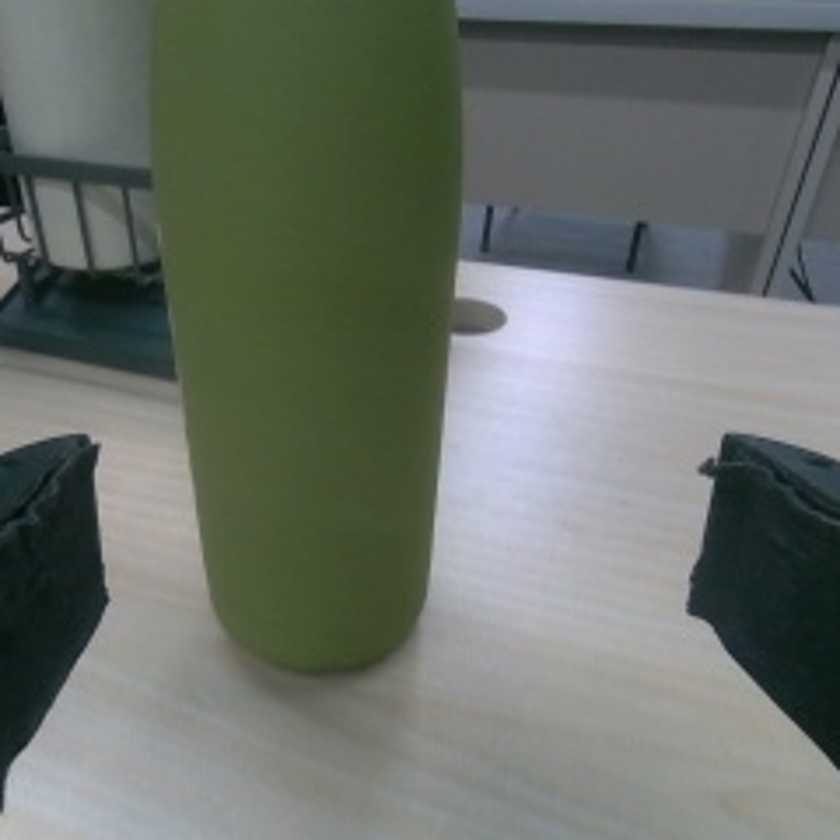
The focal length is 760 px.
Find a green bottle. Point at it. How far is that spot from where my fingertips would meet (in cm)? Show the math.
Where the fingertips would meet: at (388, 464), depth ≈ 11.2 cm
Green bottle: at (306, 85), depth ≈ 13.6 cm
Ahead = object depth - fingertip depth = 13.6 - 11.2 = 2.4 cm
Right of the fingertips ≈ -1.3 cm
Down from the fingertips ≈ -6.6 cm
Total distance = √(ahead² + right² + down²) = √(2.4² + (-1.3)² + (-6.6)²) = 7.1 cm
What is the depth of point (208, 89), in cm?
14.0
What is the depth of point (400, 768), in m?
0.202
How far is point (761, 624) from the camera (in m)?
0.087
